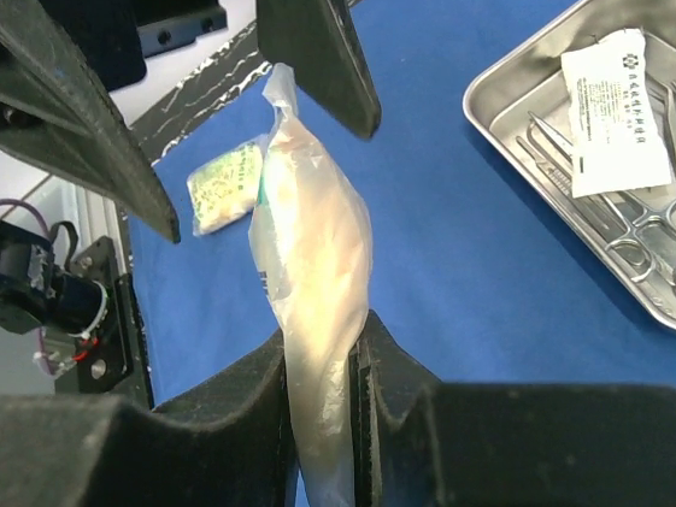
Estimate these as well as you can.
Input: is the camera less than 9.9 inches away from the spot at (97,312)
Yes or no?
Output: no
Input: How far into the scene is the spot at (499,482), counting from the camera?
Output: 1.1 inches
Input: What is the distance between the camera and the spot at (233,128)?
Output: 21.4 inches
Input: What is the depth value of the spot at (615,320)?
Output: 11.4 inches
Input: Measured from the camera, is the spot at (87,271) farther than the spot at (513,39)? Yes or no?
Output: yes
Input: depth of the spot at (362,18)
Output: 20.3 inches
